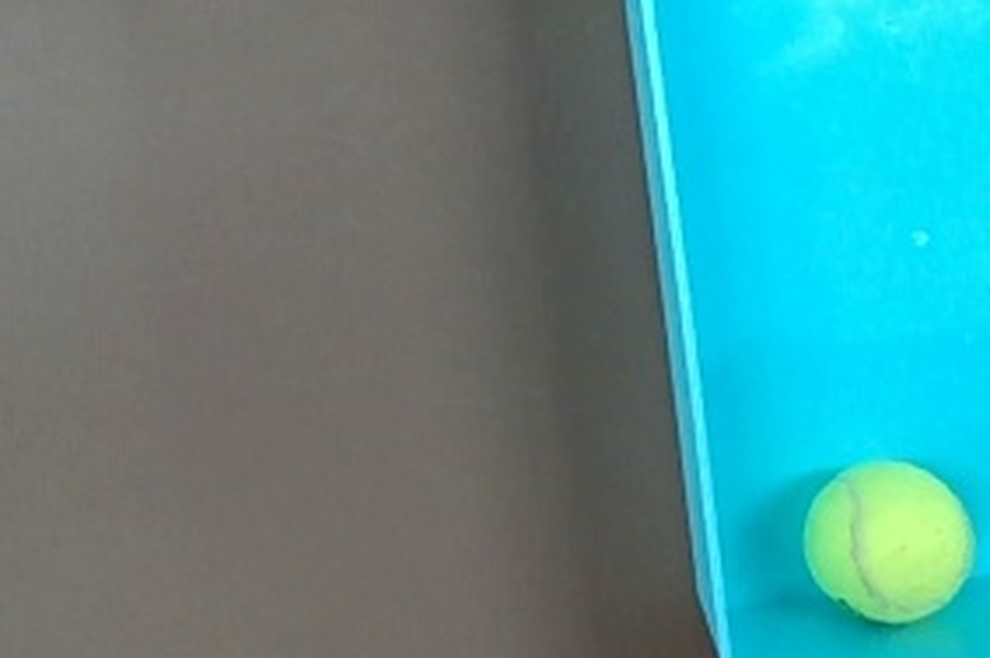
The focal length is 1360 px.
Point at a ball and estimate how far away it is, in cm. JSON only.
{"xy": [890, 544], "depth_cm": 53.6}
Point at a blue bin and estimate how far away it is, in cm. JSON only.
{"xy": [676, 243], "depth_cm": 48.3}
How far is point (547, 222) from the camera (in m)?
0.582
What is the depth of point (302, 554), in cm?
60.0
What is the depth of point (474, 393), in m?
0.591
